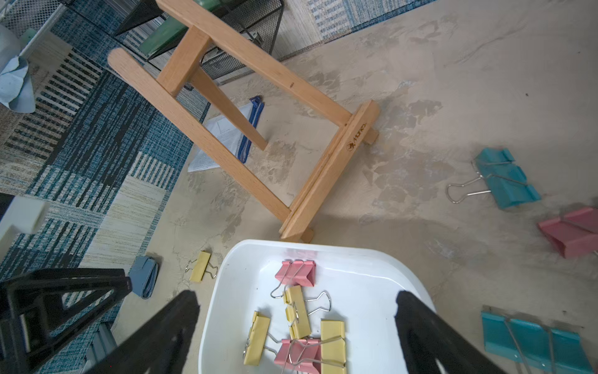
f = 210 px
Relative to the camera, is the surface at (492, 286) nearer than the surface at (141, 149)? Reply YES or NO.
YES
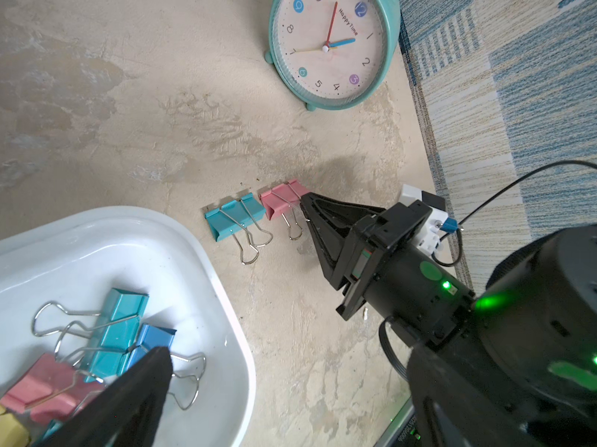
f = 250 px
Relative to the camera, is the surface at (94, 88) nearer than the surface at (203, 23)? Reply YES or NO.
YES
